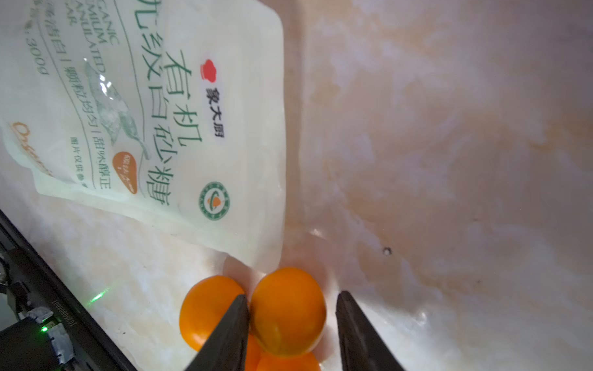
Q: Tell me which of the flat white sugar pouch at (140,111) and the surface at (373,169) is more distant from the lens. Answer in JSON.
A: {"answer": "flat white sugar pouch at (140,111)"}
Q: dist the surface at (373,169) to the surface at (425,329) in cm? Answer in JSON.
A: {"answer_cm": 6.7}
Q: Measure the straight-line distance from the surface at (354,273) to the flat white sugar pouch at (140,111). (in cm) Answer in JSON.
A: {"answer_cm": 13.8}
Q: Tell me the distance from the camera to the surface at (354,273). (in cm) Answer in JSON.
A: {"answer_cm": 10.0}
Q: Which of the surface at (425,329) or the surface at (169,358) is the shorter distance from the camera? Answer in JSON.
A: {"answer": "surface at (425,329)"}
